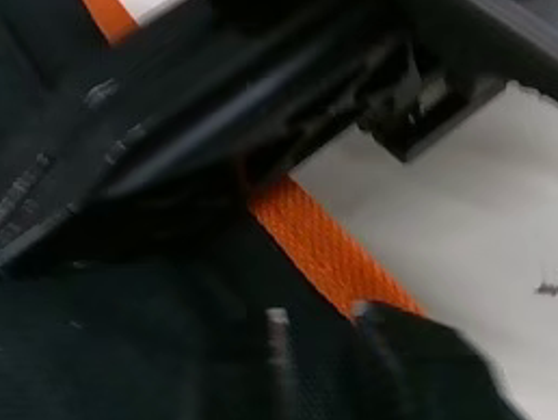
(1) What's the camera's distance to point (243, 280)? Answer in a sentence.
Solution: The distance between the lens and point (243, 280) is 143 mm.
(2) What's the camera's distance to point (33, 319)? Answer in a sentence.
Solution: The distance between the lens and point (33, 319) is 135 mm.
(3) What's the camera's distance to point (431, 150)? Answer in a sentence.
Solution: The distance between the lens and point (431, 150) is 184 mm.
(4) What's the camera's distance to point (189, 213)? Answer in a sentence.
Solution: The distance between the lens and point (189, 213) is 141 mm.
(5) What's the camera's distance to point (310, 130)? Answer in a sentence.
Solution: The distance between the lens and point (310, 130) is 148 mm.
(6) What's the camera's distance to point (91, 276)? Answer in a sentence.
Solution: The distance between the lens and point (91, 276) is 139 mm.
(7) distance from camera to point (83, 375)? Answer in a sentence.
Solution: The estimated depth of point (83, 375) from the camera is 130 mm.
